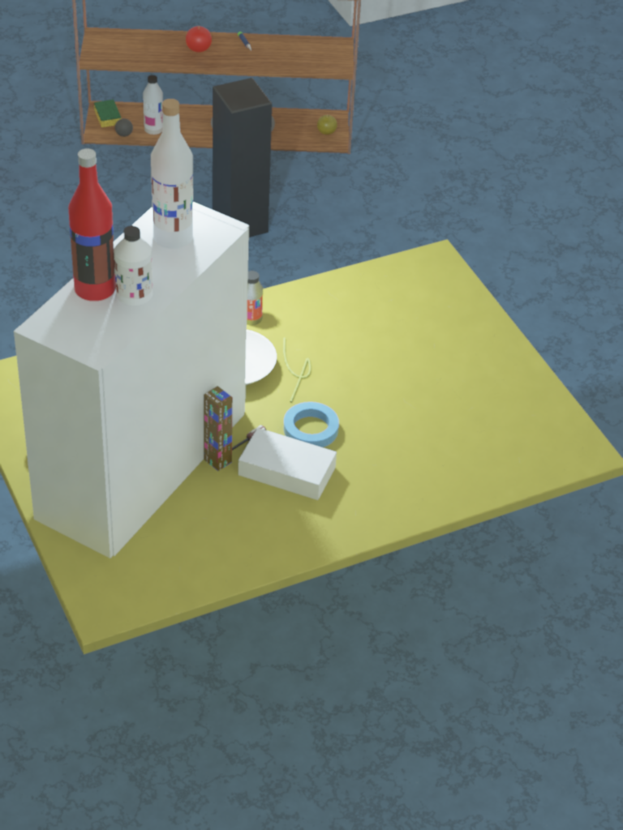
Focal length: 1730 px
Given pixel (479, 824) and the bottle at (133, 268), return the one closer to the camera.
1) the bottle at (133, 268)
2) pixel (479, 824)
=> 1) the bottle at (133, 268)
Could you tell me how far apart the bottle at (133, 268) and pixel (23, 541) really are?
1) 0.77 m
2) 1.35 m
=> 2) 1.35 m
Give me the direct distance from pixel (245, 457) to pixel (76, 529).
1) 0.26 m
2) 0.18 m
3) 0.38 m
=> 3) 0.38 m
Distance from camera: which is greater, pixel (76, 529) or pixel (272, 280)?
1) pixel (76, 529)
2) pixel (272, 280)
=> 2) pixel (272, 280)
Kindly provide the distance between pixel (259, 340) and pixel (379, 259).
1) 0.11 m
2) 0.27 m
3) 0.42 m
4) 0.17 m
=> 3) 0.42 m
